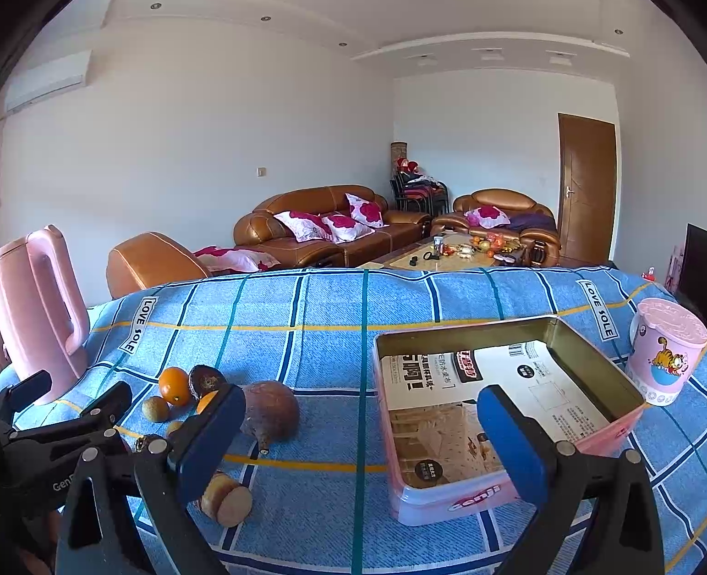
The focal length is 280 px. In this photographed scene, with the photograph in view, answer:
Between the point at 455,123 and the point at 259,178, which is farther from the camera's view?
the point at 455,123

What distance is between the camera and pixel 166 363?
268 millimetres

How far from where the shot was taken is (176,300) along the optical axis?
330 mm

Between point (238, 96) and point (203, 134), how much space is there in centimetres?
54.9

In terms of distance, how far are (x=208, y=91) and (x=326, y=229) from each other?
5.658 ft

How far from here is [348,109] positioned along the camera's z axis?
319.8 cm

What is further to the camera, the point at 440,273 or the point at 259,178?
the point at 259,178

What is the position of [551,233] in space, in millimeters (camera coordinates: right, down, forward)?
(2162, -629, 2499)

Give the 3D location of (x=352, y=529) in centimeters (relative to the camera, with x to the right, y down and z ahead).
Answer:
(-0.2, 13.8, 11.7)

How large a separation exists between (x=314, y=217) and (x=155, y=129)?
1.607 m

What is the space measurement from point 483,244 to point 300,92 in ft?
8.341

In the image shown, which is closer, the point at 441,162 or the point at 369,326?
the point at 369,326

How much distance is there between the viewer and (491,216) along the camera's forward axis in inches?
116.28

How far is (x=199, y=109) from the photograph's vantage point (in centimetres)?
178.7

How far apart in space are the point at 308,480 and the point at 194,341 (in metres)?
0.220

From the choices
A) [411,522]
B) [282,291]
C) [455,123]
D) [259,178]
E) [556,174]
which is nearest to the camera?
[411,522]

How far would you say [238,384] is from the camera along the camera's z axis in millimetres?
244

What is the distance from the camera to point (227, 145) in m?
2.112

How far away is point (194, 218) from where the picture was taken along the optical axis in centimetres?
203.8

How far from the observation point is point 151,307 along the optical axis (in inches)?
12.73

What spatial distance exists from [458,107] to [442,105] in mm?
262

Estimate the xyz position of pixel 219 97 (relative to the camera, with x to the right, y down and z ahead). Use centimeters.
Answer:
(-120.6, -173.0, 189.9)

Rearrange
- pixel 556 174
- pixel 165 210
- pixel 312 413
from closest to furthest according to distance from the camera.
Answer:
pixel 312 413 < pixel 165 210 < pixel 556 174
